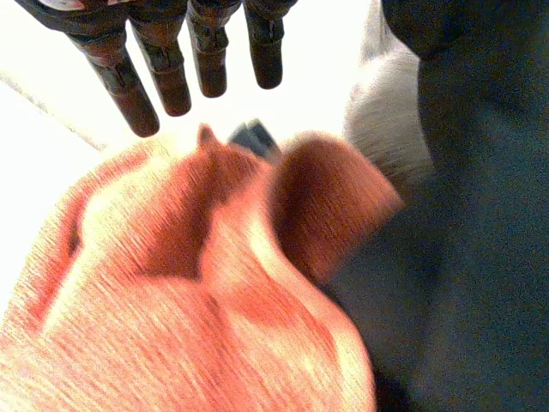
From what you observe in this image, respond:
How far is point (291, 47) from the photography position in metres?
0.501

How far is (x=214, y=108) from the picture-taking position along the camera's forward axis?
1.719 ft

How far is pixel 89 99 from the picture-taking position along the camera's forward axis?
0.510 meters

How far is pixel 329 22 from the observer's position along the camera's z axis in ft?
1.614

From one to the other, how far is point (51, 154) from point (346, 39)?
1.535 feet

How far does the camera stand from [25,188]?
0.463 meters

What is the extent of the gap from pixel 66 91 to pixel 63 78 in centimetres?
1.8

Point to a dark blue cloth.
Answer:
(481,215)

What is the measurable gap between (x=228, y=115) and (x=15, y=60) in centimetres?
31.6

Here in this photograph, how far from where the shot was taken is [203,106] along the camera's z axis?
0.522 meters

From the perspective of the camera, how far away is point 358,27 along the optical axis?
0.496 m

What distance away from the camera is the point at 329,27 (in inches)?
19.47

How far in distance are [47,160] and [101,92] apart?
0.420 feet

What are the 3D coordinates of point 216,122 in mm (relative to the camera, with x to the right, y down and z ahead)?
(-92, -137, 530)

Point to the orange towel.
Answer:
(188, 282)

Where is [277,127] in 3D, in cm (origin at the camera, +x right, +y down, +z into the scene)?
(0.3, -13.0, 53.9)
